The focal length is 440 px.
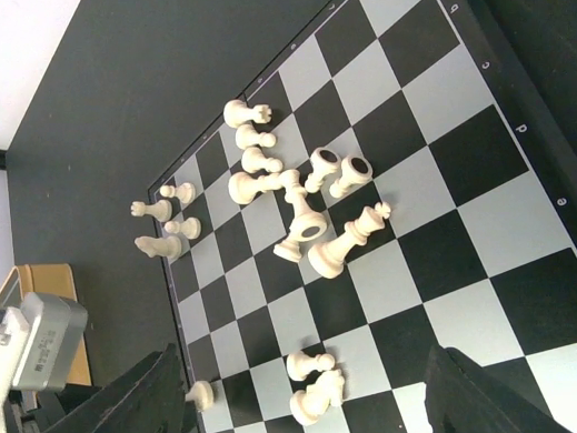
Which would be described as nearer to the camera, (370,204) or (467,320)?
(467,320)

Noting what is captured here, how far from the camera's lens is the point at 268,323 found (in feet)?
0.848

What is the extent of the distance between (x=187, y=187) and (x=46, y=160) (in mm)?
410

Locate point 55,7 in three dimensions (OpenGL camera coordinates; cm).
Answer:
(-32.1, 28.8, -59.8)

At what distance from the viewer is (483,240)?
0.571ft

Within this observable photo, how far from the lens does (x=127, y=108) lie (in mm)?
440

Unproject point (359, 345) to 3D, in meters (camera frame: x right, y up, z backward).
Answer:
(0.035, -0.064, -0.213)

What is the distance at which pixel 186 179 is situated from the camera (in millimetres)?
328

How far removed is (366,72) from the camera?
219 mm

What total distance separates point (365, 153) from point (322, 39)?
0.073 metres

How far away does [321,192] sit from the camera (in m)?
0.234

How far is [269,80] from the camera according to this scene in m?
0.268

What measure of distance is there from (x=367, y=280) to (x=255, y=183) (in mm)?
89

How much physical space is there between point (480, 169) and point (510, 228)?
0.087 feet

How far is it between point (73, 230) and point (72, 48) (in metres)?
0.237

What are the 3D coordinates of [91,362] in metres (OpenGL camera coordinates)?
(-0.218, -0.162, -0.478)

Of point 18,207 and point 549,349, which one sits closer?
point 549,349

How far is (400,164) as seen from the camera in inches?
7.96

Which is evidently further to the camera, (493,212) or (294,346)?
(294,346)

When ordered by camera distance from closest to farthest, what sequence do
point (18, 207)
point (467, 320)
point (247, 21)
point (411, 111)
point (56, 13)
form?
point (467, 320)
point (411, 111)
point (247, 21)
point (56, 13)
point (18, 207)

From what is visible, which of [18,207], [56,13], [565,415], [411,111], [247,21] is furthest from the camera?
[18,207]

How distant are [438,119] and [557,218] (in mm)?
64

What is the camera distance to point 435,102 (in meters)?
0.192
